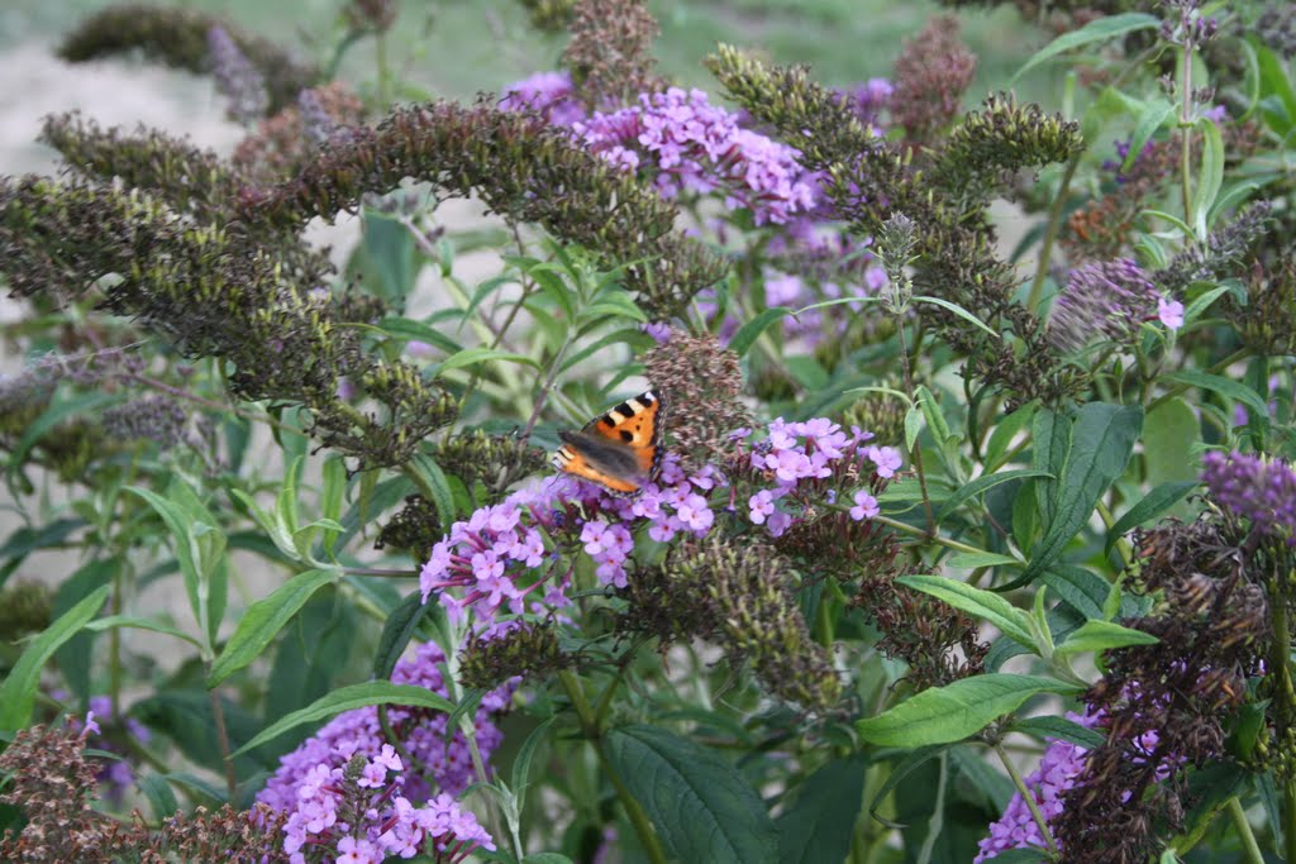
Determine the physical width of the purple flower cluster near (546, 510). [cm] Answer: Something like 4.3cm.
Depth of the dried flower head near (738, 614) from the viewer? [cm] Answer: 62.8cm or so.
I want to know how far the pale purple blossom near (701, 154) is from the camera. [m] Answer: Its depth is about 0.867m.
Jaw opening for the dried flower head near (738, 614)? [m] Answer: It's about 0.034m across.
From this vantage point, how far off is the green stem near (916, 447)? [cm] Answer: Maybe 71.9cm.
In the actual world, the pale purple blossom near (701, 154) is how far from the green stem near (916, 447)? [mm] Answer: It comes to 208mm.
